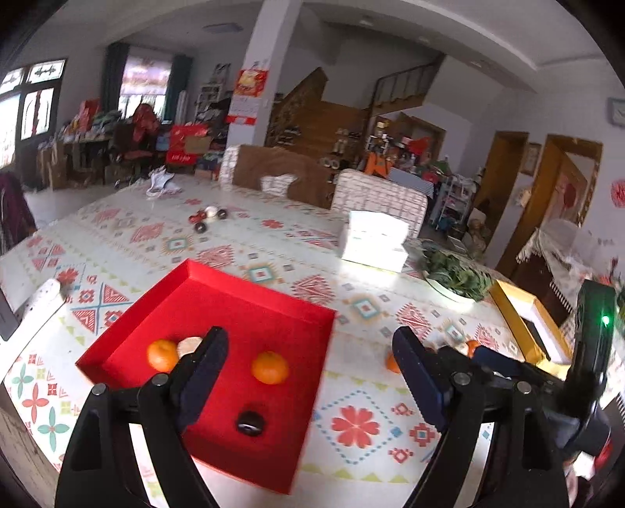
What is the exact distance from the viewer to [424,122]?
12.161 feet

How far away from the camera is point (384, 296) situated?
427 mm

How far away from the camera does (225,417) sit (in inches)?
7.31

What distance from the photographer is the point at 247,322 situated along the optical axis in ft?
0.980

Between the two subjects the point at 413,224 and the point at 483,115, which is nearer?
the point at 413,224

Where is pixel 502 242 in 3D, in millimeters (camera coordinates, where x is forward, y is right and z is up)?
(2337, 2433, 266)

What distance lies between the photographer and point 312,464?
16.5 cm

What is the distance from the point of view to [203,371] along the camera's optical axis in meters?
0.082

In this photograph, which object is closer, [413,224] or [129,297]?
[129,297]

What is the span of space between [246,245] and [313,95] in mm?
4517

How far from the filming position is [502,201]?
2.526 meters

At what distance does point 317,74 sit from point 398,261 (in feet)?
15.472

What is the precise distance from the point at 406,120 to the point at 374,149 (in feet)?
7.141

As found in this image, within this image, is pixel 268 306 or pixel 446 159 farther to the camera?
pixel 446 159

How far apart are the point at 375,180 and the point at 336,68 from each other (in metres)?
4.467

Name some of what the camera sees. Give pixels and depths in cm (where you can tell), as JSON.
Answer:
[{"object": "yellow box", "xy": [524, 321]}, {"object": "dark round fruit", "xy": [250, 422], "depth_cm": 17.0}, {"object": "white power strip", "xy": [35, 313]}, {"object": "red tray", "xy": [281, 321], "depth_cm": 31.6}, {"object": "pale fruit", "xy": [190, 344]}, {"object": "toy car", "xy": [207, 217]}]

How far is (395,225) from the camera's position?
49.7cm

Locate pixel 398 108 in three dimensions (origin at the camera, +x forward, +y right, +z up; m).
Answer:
(3.749, 1.700, 3.019)
